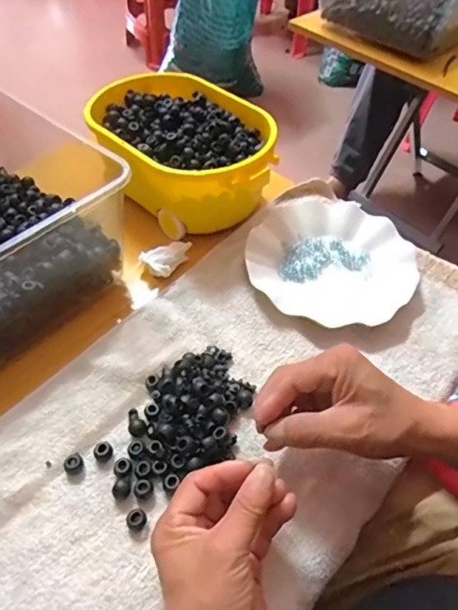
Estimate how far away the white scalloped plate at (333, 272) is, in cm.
54.0
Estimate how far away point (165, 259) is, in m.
0.528
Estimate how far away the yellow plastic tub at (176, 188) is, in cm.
59.2
